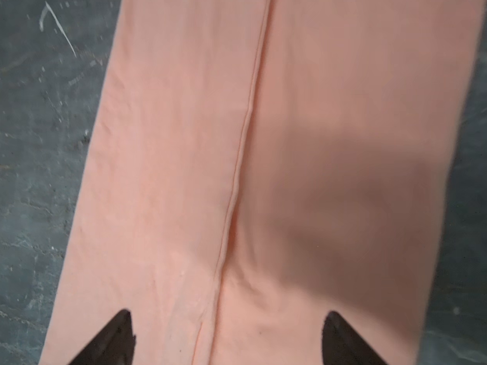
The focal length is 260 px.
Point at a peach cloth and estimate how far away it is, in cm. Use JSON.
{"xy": [261, 204], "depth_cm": 16.5}
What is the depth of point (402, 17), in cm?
15.0
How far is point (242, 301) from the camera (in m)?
0.163
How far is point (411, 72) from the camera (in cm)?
14.6
